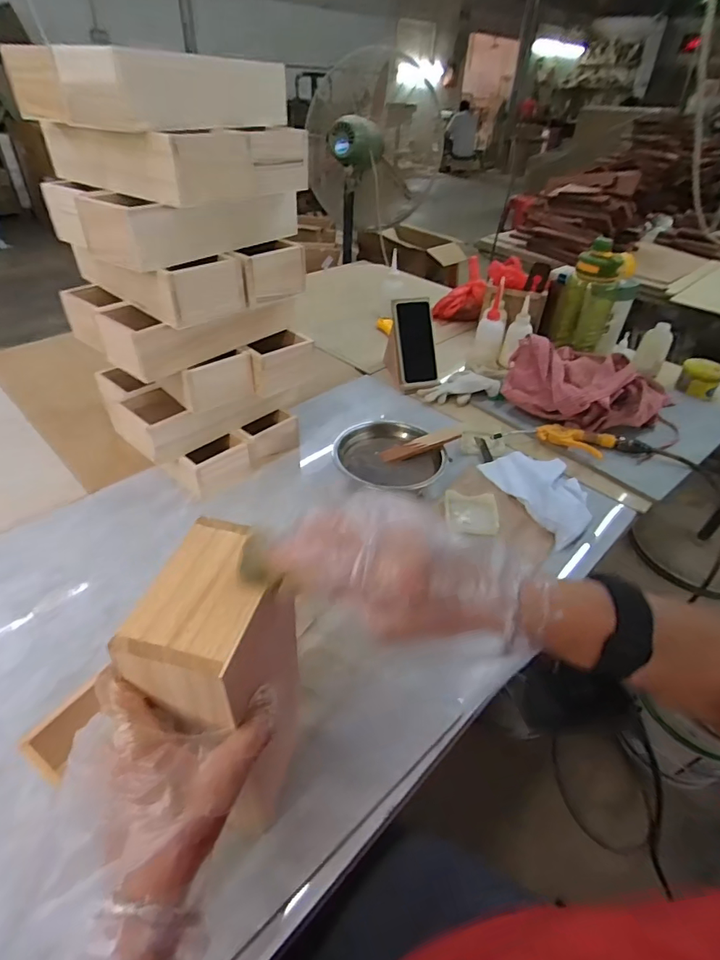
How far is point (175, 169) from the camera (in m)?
0.581
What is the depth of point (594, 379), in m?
0.870
